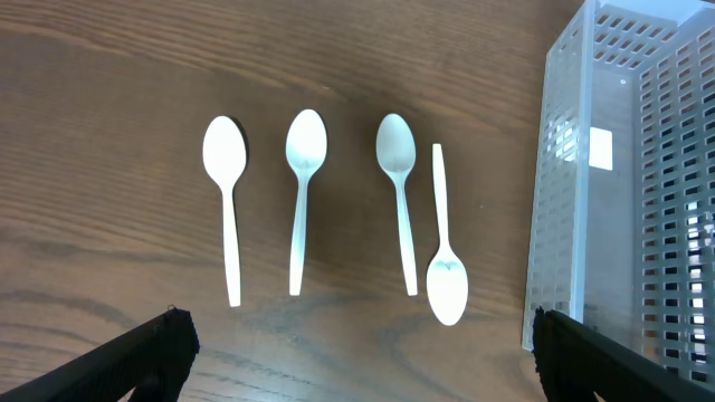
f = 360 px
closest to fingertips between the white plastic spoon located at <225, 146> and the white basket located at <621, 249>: the white plastic spoon
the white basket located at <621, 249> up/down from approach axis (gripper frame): down 12.1 cm
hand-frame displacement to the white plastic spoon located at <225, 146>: left 12.2 cm, down 2.8 cm and forward 24.6 cm
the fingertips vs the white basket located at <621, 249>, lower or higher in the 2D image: lower
